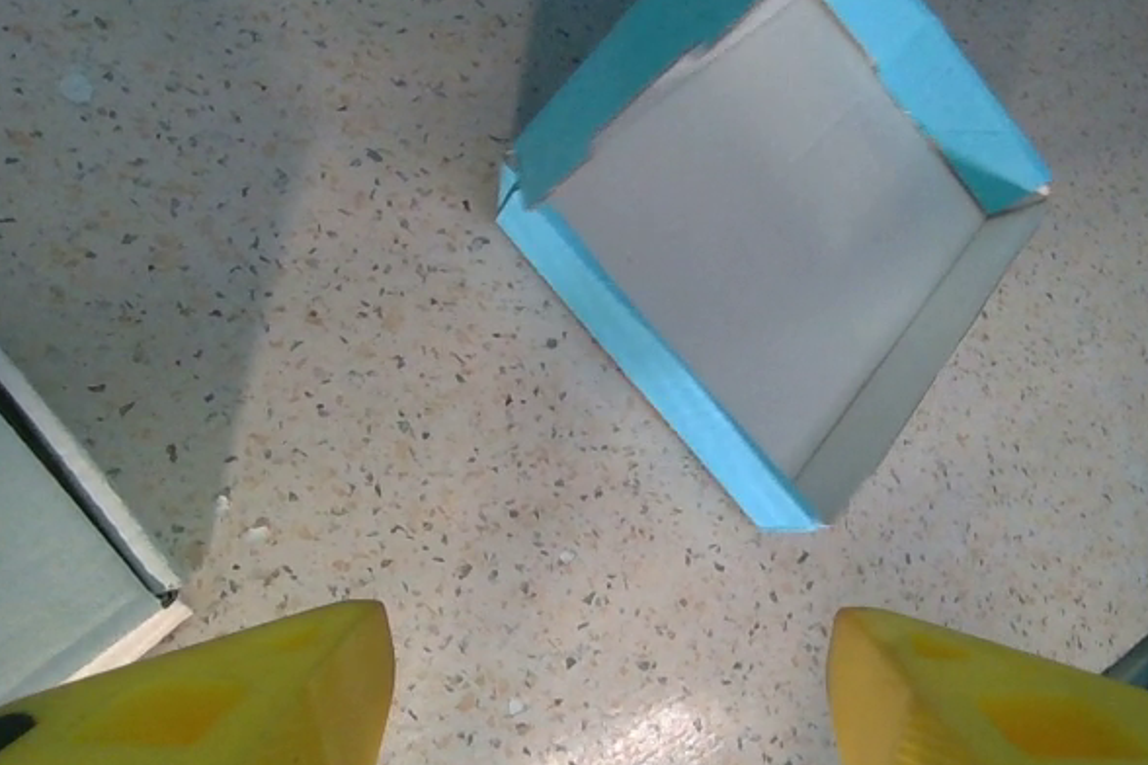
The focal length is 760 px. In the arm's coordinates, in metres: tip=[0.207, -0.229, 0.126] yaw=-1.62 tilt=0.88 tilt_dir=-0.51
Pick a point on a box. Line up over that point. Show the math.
Box: at (776, 250)
Where the gripper would land: (395, 617)
Error right in the picture ~ 0.127 m
Error up in the picture ~ 0.127 m
Picture right, in the arm's axes = (cos(yaw), sin(yaw)) = (cos(-1.62), sin(-1.62)) = (-0.049, -0.999)
Picture up, in the arm's axes = (-sin(yaw), cos(yaw)) = (0.999, -0.049)
Move = error right * picture right + error up * picture up = 0.127 * (-0.049, -0.999) + 0.127 * (0.999, -0.049) = (0.121, -0.133) m
Target = tip + move = (0.207, -0.229) + (0.121, -0.133) = (0.328, -0.362) m
Distance to move = sqrt(0.121**2 + (-0.133)**2) = 0.180 m
Lined up before moving (within 0.02 m)? 0.180 >= 0.02, so no
